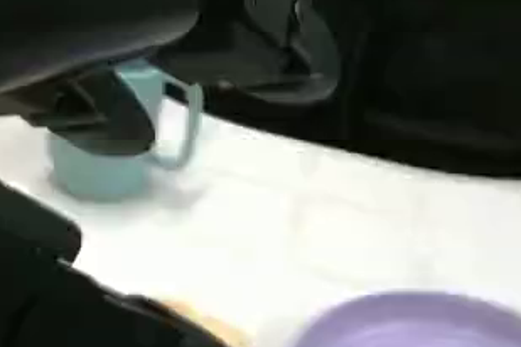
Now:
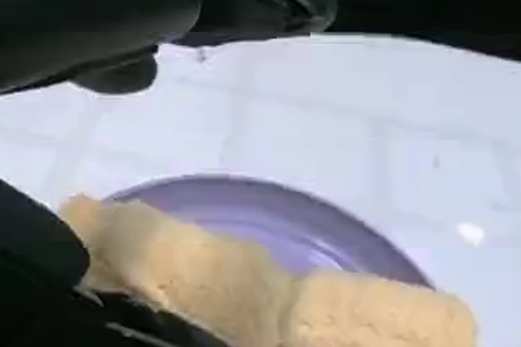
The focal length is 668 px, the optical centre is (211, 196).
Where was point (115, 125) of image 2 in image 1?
[307, 245]
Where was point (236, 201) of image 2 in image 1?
[436, 316]
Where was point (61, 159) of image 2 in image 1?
[266, 271]
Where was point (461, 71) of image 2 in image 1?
out of view
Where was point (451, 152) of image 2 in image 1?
out of view
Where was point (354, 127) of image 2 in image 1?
out of view
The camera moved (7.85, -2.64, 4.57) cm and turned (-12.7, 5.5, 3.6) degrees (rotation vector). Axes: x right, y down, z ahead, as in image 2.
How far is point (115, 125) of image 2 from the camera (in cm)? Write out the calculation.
In image 1: (307, 245)
Lens distortion: small
Without the rotation = (307, 245) rotated by (12.7, -5.5, -3.6) degrees = (241, 92)
Parallax in x = 241 - 115 = 126 px
Pixels from centre = 241 - 211 = 30 px
Depth = (focal length * move right - pixels from centre * move ahead) / parallax = (668 * 7.85 - 30 * 4.57) / 126 = (5243.8 - 137.1) / 126 = 5106.7 / 126 = 40.5 cm
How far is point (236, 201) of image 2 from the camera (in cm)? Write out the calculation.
In image 1: (436, 316)
Lens distortion: small
Without the rotation = (436, 316) rotated by (12.7, -5.5, -3.6) degrees = (366, 154)
Parallax in x = 366 - 236 = 130 px
Pixels from centre = 366 - 211 = 155 px
Depth = (focal length * move right - pixels from centre * move ahead) / parallax = (668 * 7.85 - 155 * 4.57) / 130 = (5243.8 - 708.35) / 130 = 4535.45 / 130 = 34.9 cm
